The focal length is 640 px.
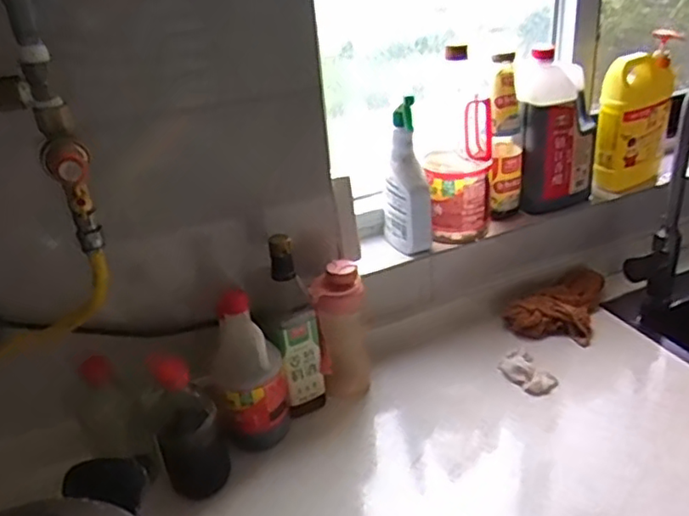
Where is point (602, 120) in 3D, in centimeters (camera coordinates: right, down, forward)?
(44.0, -23.4, 107.3)

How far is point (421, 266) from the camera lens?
1.00 m

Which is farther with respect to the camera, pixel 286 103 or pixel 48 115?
pixel 286 103

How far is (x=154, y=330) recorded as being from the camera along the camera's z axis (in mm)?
978

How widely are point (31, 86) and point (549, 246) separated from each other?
0.81 metres

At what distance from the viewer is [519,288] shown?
105.8 cm

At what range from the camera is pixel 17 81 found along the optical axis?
23.14 inches

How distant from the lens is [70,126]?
60.7 centimetres

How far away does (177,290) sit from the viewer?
96.9cm

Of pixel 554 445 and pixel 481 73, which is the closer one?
pixel 554 445

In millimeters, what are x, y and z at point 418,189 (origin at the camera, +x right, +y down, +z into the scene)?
(114, -105, 978)

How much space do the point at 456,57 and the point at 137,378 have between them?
617 millimetres

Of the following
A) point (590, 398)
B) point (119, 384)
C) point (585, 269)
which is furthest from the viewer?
point (585, 269)

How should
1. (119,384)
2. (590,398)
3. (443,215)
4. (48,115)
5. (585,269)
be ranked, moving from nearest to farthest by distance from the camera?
1. (48,115)
2. (119,384)
3. (590,398)
4. (443,215)
5. (585,269)

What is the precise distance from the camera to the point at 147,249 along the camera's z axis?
0.95 meters

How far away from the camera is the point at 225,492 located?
2.535ft

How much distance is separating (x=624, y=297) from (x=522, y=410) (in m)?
0.33

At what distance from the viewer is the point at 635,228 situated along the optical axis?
112.1cm

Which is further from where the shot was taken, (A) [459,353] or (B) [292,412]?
(A) [459,353]

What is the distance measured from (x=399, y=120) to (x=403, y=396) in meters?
0.52

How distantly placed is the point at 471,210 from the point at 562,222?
20.1 cm

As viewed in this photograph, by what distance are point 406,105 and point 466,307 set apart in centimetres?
35.1

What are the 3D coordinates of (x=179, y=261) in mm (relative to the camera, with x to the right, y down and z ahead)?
(-243, 6, 959)
